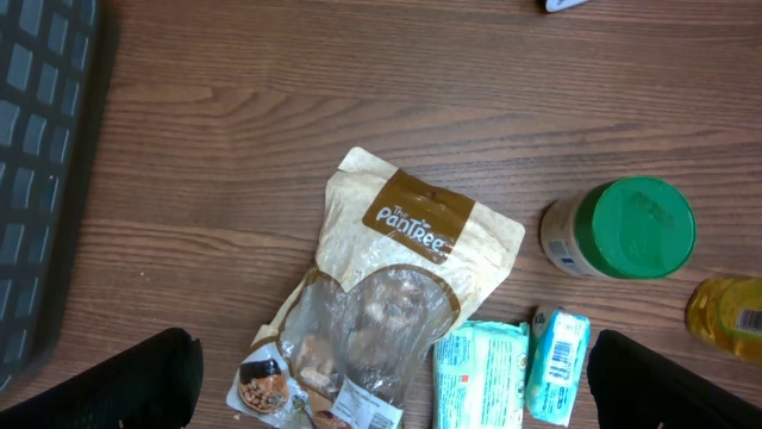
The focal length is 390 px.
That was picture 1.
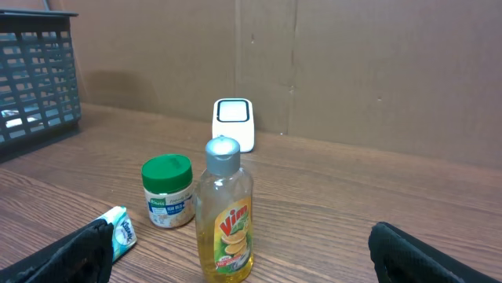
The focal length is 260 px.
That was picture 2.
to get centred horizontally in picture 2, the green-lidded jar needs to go right.
